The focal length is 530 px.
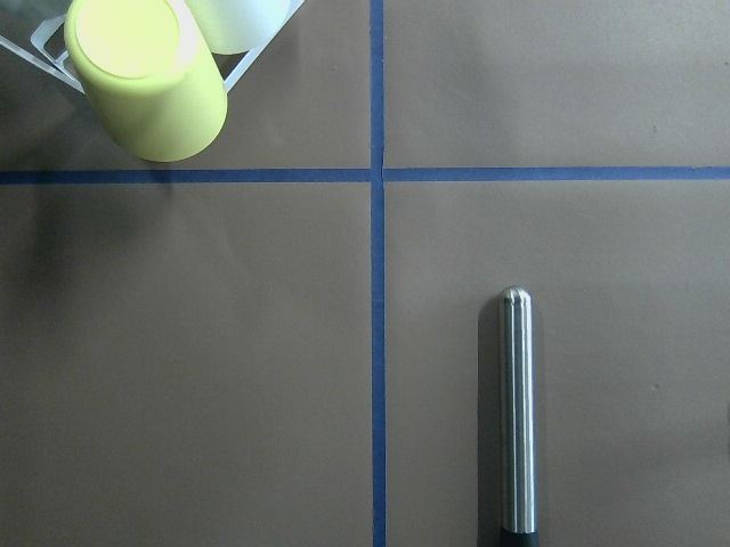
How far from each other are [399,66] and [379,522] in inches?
13.26

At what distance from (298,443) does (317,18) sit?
31.3cm

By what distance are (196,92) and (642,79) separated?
1.046ft

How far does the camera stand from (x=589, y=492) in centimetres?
39.3

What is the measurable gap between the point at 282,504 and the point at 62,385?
18.4 cm

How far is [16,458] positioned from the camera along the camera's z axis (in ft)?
1.280

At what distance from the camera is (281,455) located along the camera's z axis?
39.2cm

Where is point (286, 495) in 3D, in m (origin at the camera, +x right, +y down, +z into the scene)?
(-0.058, 0.162, 0.392)

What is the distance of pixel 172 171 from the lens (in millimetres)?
390

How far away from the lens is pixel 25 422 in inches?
15.37

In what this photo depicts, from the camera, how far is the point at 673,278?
1.283ft

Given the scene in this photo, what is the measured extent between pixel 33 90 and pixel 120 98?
0.681 ft

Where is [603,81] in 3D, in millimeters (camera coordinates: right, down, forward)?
(175, -144, 390)

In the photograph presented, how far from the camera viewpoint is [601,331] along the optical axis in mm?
392

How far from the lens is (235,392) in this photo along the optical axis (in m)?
0.391

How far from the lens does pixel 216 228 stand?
39.1 cm

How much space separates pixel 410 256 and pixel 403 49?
152mm

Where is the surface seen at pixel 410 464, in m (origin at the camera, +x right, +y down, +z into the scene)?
(0.033, 0.139, 0.392)
